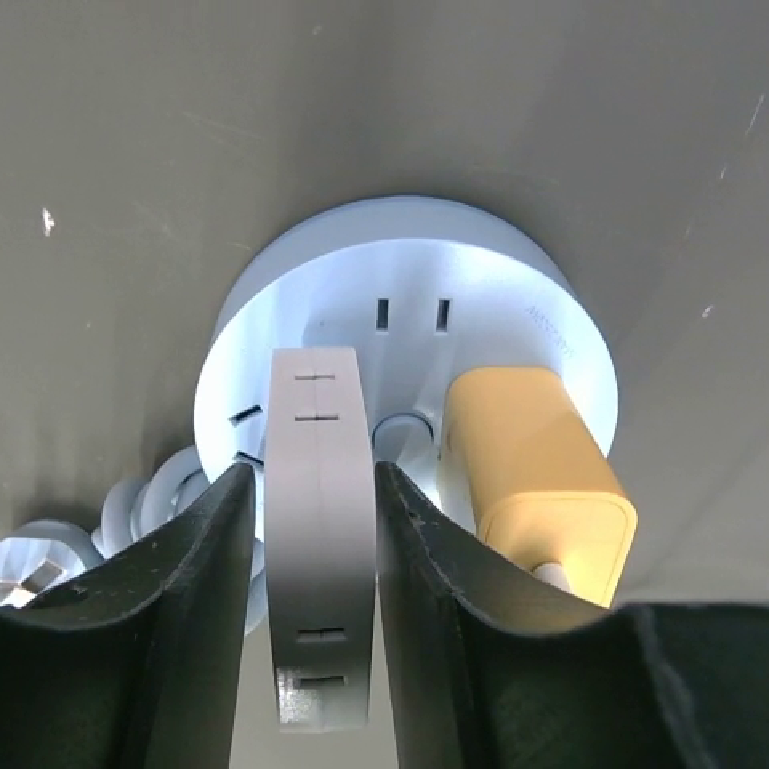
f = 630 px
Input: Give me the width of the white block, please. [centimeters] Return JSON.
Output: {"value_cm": 1.7}
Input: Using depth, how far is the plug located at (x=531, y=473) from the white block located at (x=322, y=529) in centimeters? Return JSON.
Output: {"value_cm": 4.0}
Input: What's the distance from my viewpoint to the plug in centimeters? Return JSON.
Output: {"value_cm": 11.0}
